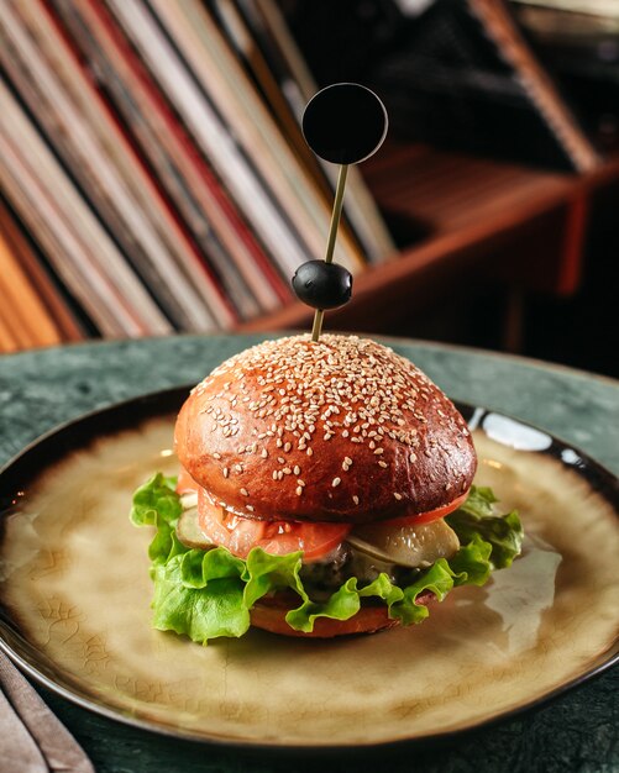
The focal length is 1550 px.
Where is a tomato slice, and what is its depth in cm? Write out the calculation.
Position in the image: (267, 532)
Edges: (198, 521), (342, 541)
Apparent size = √((342 − 198)² + (541 − 521)²) = 145 px
Actual size ≈ 5.0 cm
Distance from the camera = focal length × actual size / apparent size = 1550 × 5.0 / 145 = 53.4 cm
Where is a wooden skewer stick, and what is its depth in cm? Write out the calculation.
Position in the image: (331, 241)
Edges: (314, 340), (345, 164)
Apparent size = √((345 − 314)² + (340 − 164)²) = 179 px
Actual size ≈ 6.5 cm
Distance from the camera = focal length × actual size / apparent size = 1550 × 6.5 / 179 = 56.3 cm
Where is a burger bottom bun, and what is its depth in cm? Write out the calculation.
Position in the image: (324, 625)
Edges: (251, 619), (433, 598)
Apparent size = √((433 − 251)² + (619 − 598)²) = 183 px
Actual size ≈ 6.1 cm
Distance from the camera = focal length × actual size / apparent size = 1550 × 6.1 / 183 = 51.7 cm
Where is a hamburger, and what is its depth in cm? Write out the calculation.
Position in the image: (316, 498)
Edges: (138, 524), (476, 464)
Apparent size = √((476 − 138)² + (524 − 464)²) = 343 px
Actual size ≈ 11.8 cm
Distance from the camera = focal length × actual size / apparent size = 1550 × 11.8 / 343 = 53.3 cm
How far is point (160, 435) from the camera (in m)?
0.649
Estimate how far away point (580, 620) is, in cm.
52.9
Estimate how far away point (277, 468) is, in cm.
52.5
